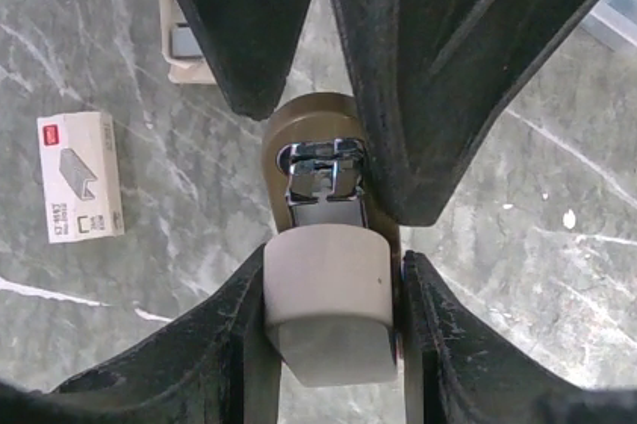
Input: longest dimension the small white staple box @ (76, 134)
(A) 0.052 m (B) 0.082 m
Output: A
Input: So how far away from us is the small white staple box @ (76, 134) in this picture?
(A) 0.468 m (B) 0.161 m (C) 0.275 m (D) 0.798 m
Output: C
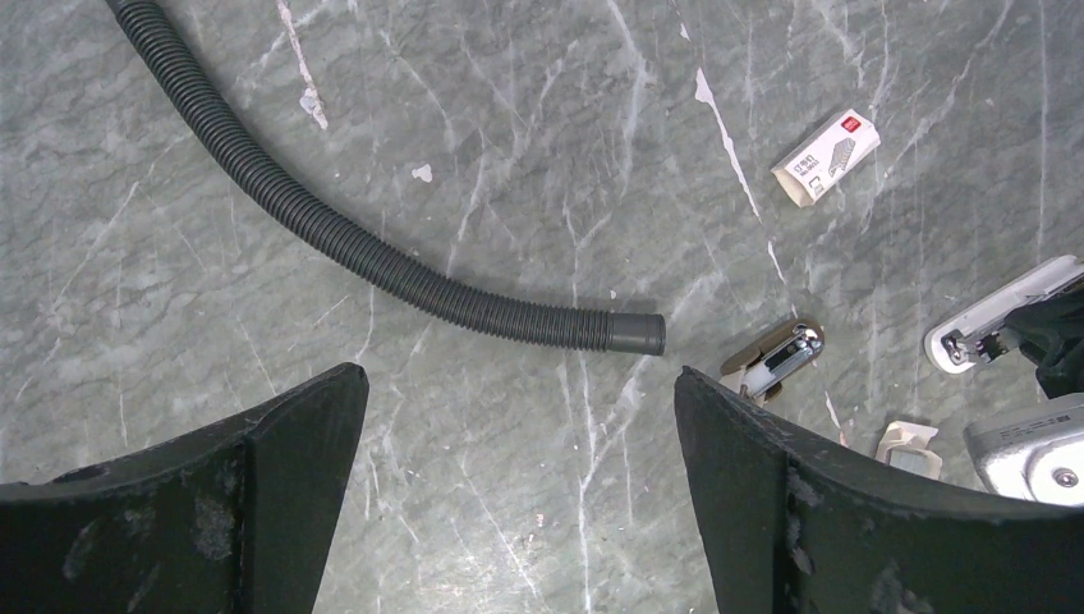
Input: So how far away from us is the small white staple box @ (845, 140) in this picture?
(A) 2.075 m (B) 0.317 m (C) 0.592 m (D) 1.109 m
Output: B
